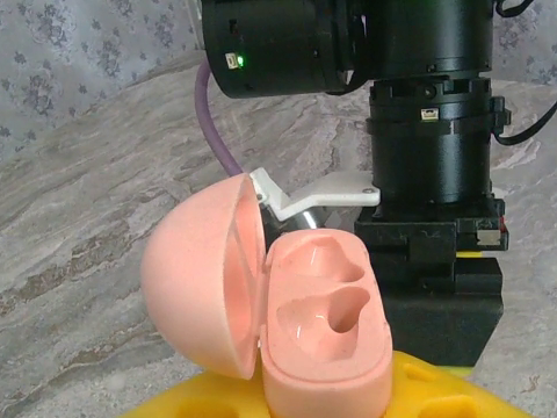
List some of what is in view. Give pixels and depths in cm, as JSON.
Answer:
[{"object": "open pink charging case", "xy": [319, 329], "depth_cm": 7.6}]

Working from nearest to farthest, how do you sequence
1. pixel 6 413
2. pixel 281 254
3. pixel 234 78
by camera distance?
pixel 281 254 → pixel 234 78 → pixel 6 413

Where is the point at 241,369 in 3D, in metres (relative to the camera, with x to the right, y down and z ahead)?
(-0.005, 0.025, 0.070)

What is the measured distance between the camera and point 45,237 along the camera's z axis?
1.346ft

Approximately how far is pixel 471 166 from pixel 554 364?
0.14m

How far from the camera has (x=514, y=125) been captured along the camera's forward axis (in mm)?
439

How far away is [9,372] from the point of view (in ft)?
1.00

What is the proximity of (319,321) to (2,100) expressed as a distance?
0.59 meters

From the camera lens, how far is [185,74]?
26.13 inches

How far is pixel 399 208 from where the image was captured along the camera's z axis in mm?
205

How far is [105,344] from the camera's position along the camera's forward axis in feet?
1.01

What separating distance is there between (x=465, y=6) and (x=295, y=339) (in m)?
0.17

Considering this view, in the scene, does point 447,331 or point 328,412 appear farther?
point 447,331

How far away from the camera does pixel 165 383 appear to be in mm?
278

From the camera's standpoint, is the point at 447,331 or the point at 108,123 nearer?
the point at 447,331

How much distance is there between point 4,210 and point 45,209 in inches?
1.70

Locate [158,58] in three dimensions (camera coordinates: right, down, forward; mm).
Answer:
(-186, -234, 727)

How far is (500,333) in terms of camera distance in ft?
0.87
